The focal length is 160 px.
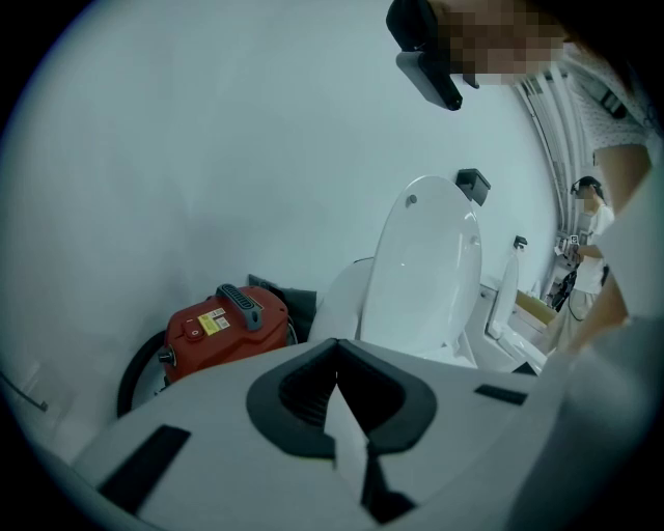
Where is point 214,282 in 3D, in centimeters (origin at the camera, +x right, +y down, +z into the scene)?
(-34.1, 5.3, 38.0)

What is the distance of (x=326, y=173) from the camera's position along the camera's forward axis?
42.3 cm

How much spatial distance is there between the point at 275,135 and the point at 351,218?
345 mm

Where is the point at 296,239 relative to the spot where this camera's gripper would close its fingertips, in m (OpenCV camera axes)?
(-0.114, -0.123, 0.314)

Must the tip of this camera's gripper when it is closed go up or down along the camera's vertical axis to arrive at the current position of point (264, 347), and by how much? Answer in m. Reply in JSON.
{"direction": "down", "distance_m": 0.080}

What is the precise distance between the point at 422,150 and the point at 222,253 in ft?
2.58

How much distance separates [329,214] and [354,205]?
0.271 feet

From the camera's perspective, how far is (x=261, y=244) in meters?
0.40

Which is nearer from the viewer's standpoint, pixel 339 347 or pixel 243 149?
pixel 339 347

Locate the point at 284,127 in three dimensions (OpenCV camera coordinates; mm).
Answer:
(-152, -419, 377)

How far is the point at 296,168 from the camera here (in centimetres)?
40.0

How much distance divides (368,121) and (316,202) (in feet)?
1.22

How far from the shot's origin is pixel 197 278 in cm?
36.6

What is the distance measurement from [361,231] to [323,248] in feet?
0.43

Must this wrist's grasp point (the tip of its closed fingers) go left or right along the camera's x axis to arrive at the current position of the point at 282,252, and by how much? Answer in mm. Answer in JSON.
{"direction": "left", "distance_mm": 150}

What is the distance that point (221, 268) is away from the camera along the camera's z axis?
0.38m

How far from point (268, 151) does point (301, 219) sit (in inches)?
8.90

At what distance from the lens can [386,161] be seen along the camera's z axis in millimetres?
462

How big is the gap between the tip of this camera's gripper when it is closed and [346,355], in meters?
0.02

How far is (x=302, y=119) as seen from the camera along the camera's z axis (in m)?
0.39

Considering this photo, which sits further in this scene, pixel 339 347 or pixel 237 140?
pixel 237 140

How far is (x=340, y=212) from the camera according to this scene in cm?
44.8

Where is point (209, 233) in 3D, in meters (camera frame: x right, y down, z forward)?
(-0.348, -0.084, 0.364)

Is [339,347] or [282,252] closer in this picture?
[339,347]

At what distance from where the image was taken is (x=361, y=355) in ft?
0.26
